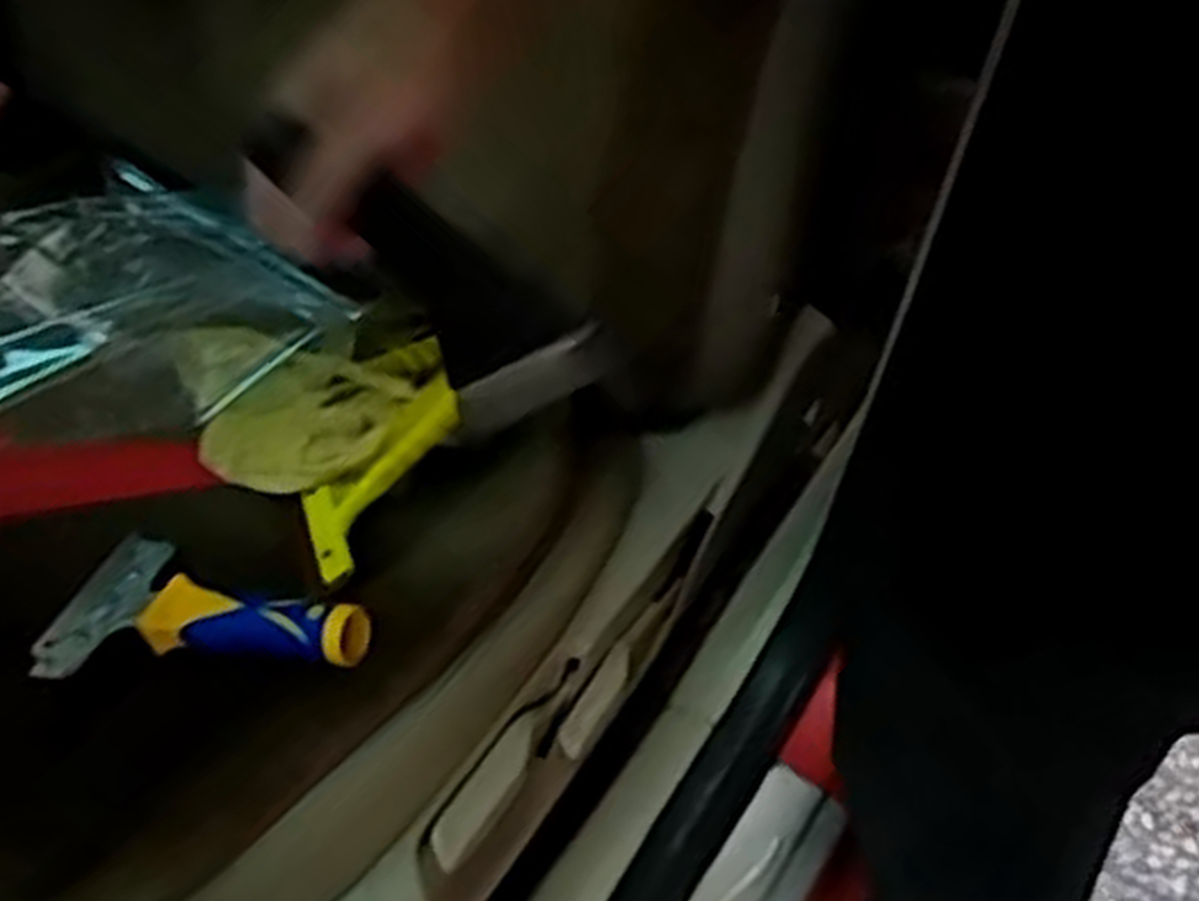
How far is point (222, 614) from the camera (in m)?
0.64
